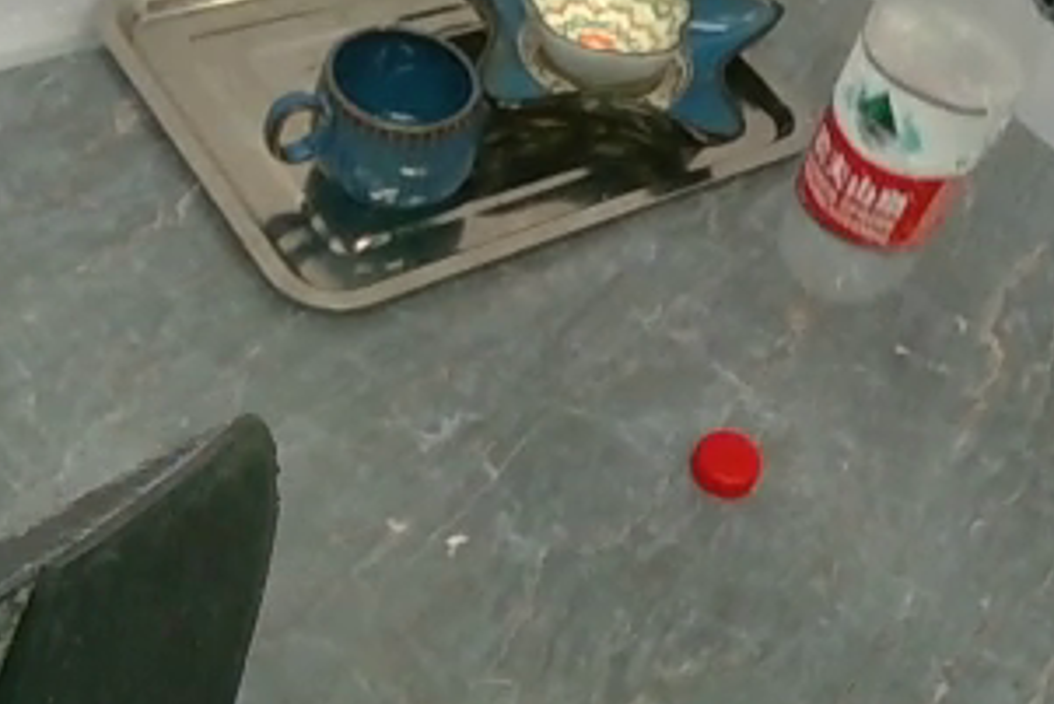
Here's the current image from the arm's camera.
Starting your eye at the blue cup in the image and moving it to the bottle at (x=926, y=89), does your gaze move left or right? right
To slide the bottle at (x=926, y=89) until it touches the blue cup, which way, right or left, must the bottle at (x=926, y=89) be pushed as seen in the image? left
